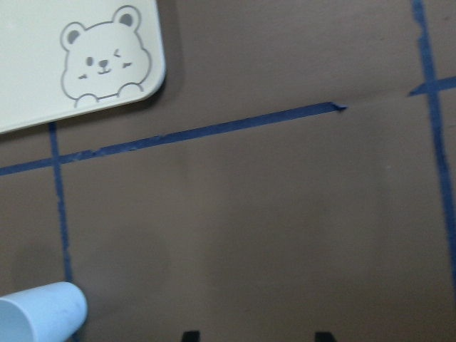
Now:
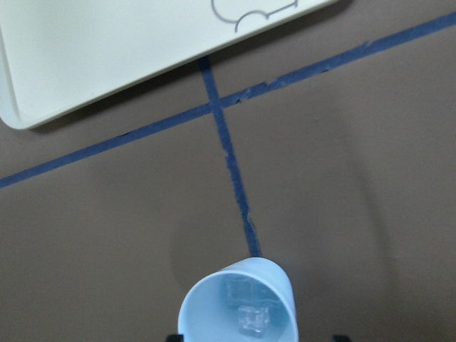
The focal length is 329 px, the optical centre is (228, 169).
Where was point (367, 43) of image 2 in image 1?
[161, 135]
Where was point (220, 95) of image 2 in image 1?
[60, 154]
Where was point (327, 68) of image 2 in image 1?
[133, 148]
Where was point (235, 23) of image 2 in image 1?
[75, 100]
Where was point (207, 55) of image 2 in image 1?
[54, 121]
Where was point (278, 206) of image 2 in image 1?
[88, 245]
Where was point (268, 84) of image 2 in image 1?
[93, 152]
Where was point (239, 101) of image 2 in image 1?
[72, 160]
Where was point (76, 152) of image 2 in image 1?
out of view
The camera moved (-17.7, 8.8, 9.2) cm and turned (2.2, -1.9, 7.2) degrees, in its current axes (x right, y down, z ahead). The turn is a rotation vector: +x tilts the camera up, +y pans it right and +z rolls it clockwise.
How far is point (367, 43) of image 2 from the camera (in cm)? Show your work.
Match in image 1: (161, 135)
Lens distortion: small
Corrected for the turn = (161, 135) rotated by (-2.2, 1.9, -7.2) degrees = (170, 156)
Disparity in x = 170 − 367 = -197 px
Pixels from centre = 170 − 228 = -58 px
Depth = (focal length × move right − pixels from centre × move ahead) / disparity = (329 × (-17.7) − (-58) × 9.2) / (-197) = (-5823.3 − (-533.6)) / (-197) = -5289.7 / (-197) = 26.9 cm
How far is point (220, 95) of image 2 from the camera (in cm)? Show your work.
Match in image 1: (60, 154)
Lens distortion: small
Corrected for the turn = (60, 154) rotated by (-2.2, 1.9, -7.2) degrees = (74, 187)
Disparity in x = 74 − 220 = -146 px
Pixels from centre = 74 − 228 = -154 px
Depth = (focal length × move right − pixels from centre × move ahead) / disparity = (329 × (-17.7) − (-154) × 9.2) / (-146) = (-5823.3 − (-1416.8)) / (-146) = -4406.5 / (-146) = 30.2 cm
